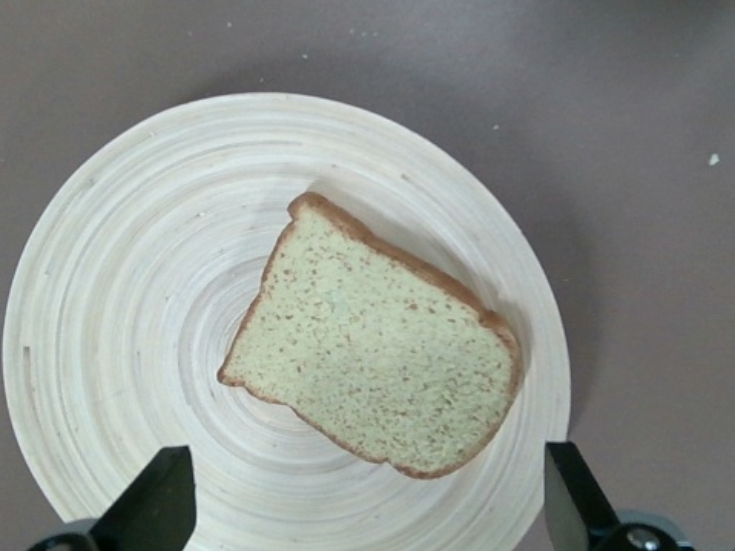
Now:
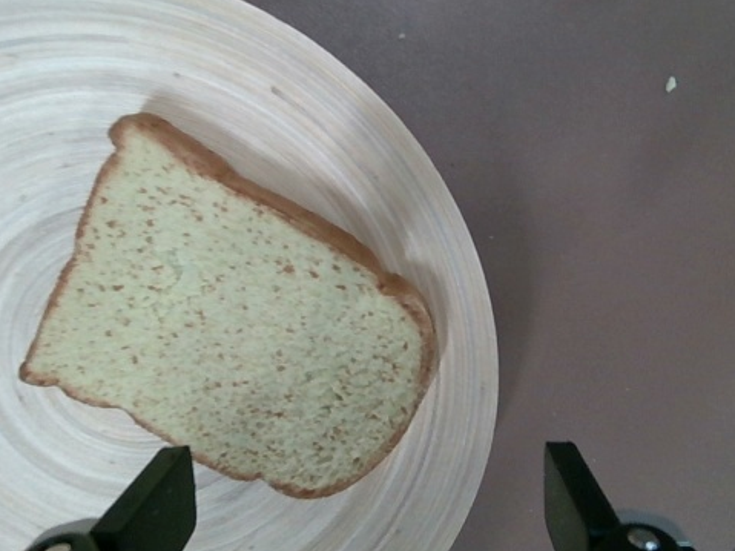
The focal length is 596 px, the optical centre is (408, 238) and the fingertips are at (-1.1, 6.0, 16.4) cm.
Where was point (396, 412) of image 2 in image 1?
[491, 415]
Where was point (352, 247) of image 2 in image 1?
[460, 291]
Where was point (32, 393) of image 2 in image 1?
[221, 391]
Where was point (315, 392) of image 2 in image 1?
[430, 397]
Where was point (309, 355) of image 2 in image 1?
[426, 370]
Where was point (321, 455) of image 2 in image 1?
[433, 445]
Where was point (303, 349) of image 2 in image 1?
[422, 365]
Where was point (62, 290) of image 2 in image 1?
[250, 318]
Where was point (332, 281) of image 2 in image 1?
[445, 316]
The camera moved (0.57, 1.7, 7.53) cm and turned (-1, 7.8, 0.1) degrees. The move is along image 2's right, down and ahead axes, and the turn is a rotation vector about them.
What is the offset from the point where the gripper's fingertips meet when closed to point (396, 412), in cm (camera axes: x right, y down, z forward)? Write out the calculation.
Same point in image 1: (491, 415)
Lens distortion: small, but the parallax is too slight for a reliable depth
Estimated depth ≈ 22.4 cm
Right of the camera = (x - centre x) * depth / focal length = (396 - 408) * 22.4 / 596 = -0.5 cm
Down from the camera = (y - centre y) * depth / focal length = (412 - 238) * 22.4 / 596 = 6.5 cm
Offset = (right, down, depth) - fingertips = (-0.5, 6.5, 22.4) - (-1.1, 6.0, 16.4) = (0.6, 0.5, 6.0) cm
Would closing now pinch that exact spot? no
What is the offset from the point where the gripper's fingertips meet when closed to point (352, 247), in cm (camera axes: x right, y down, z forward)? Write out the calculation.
Same point in image 1: (460, 291)
Lens distortion: small
Corrected for the turn = (460, 291) rotated by (1, -7.8, -0.1) degrees = (379, 280)
Disparity in y = 280 - 247 = 33 px
Pixels from centre = 280 - 238 = 42 px
Depth = (focal length * move down - pixels from centre * move ahead) / disparity = (596 * 1.7 - 42 * 7.53) / 33 = (1013.2 - 316.26) / 33 = 696.94 / 33 = 21.1 cm
Right of the camera = (x - centre x) * depth / focal length = (352 - 408) * 21.1 / 596 = -2.0 cm
Down from the camera = (y - centre y) * depth / focal length = (247 - 238) * 21.1 / 596 = 0.3 cm
Offset = (right, down, depth) - fingertips = (-2.0, 0.3, 21.1) - (-1.1, 6.0, 16.4) = (-0.9, -5.7, 4.7) cm
Would closing now pinch that exact spot? no
